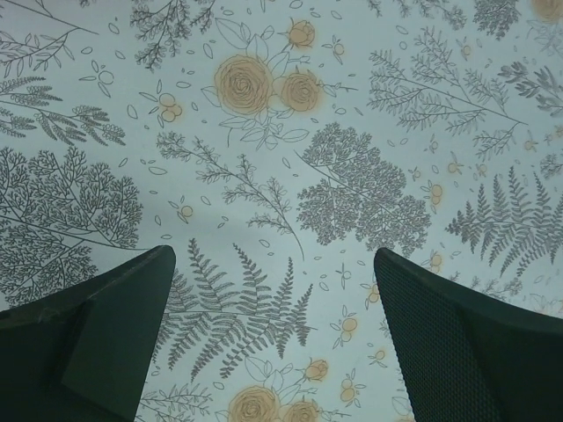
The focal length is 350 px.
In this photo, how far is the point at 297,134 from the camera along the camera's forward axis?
0.246m

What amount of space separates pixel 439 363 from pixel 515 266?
11.65 inches

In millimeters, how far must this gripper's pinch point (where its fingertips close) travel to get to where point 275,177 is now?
105

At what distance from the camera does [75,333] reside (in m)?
0.079

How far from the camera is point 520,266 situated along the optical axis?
325 millimetres

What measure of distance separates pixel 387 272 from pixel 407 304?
0.073 feet

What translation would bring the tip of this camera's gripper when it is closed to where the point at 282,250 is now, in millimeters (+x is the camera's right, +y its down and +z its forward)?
(7, 8, 102)

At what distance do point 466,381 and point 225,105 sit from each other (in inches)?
7.97

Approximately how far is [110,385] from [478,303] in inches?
3.99

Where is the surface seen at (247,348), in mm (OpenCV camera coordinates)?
(-20, 98, 252)

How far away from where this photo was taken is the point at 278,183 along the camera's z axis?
24.6 centimetres

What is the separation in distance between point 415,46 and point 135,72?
8.20 inches

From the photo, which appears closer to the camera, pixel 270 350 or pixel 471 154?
pixel 270 350

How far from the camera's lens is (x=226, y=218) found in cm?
23.7

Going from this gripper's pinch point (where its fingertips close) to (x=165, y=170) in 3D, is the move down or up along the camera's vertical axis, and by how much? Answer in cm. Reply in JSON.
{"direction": "up", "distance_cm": 4.6}

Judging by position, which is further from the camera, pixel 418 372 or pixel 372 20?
pixel 372 20

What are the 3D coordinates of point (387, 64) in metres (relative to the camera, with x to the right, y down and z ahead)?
(0.086, -0.114, 0.261)

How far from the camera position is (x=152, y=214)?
22.3 cm

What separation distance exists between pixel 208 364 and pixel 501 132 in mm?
311

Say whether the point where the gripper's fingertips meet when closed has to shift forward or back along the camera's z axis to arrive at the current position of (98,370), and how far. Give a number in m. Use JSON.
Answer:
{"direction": "back", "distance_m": 0.060}

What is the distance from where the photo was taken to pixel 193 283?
0.235m

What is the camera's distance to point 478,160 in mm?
296

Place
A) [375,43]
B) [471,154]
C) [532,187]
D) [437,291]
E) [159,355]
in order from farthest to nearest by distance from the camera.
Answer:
1. [532,187]
2. [471,154]
3. [375,43]
4. [159,355]
5. [437,291]

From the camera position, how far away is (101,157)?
0.211 meters

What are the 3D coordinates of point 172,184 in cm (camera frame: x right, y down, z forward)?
(-6.6, -2.0, 22.5)

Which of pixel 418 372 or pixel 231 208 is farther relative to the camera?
pixel 231 208

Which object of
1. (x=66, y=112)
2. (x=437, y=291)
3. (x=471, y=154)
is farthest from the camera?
(x=471, y=154)
